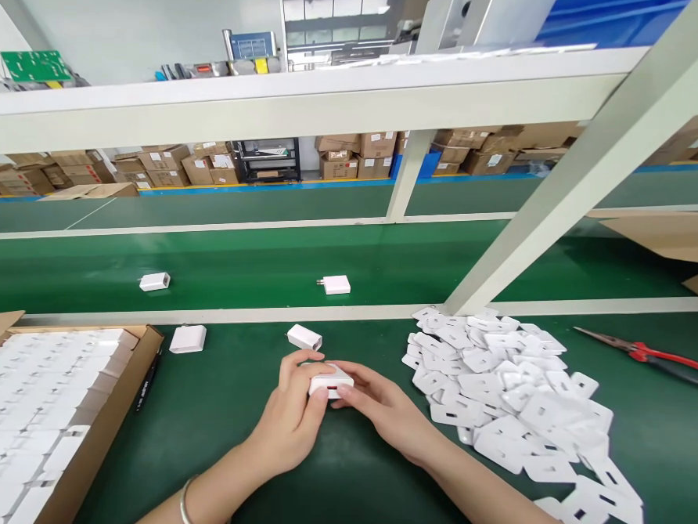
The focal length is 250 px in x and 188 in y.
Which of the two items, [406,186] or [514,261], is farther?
[406,186]

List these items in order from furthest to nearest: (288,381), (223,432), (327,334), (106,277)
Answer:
(106,277), (327,334), (223,432), (288,381)

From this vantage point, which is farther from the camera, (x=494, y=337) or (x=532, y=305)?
(x=532, y=305)

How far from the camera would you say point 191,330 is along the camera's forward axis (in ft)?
1.346

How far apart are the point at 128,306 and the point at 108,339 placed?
0.668 feet

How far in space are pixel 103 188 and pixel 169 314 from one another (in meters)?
1.408

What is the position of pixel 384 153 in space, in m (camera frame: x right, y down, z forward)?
(0.353, -1.517, 2.766)

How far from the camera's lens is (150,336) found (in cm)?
36.3

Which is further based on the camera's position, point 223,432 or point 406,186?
point 406,186

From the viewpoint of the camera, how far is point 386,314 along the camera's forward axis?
0.517 meters

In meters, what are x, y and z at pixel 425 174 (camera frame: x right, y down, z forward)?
(0.869, -1.381, 3.221)

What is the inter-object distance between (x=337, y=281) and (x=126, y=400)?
44.8cm

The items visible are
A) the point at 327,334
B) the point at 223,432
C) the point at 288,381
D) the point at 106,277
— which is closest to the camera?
the point at 288,381

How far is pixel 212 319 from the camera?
45.5cm

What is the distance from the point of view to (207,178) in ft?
9.535

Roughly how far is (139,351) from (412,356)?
1.459ft

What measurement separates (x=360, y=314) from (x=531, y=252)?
290 mm

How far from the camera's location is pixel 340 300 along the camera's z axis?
1.868ft

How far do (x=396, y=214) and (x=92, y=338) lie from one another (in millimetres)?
832

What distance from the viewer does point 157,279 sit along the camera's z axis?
0.516 m

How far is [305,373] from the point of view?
27.6 centimetres

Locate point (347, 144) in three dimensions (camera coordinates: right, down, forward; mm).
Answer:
(-33, -1751, 2851)

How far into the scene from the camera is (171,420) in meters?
0.316
